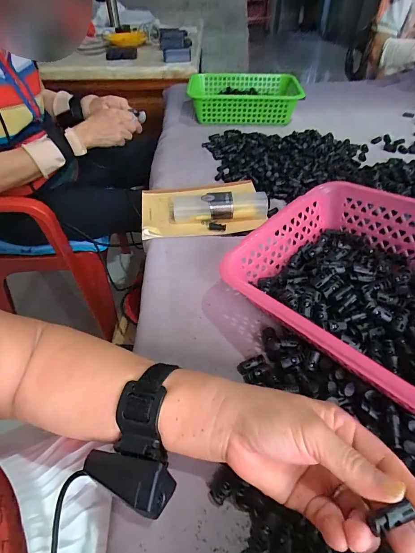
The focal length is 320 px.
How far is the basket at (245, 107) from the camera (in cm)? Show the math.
Opposite edges: (187, 95), (304, 95)
Physical span: about 32.8 cm
Span in the image = 304 - 187 = 117 px
Depth = focal length * physical span / span in the image = 320 * 32.8 / 117 = 89.7 cm
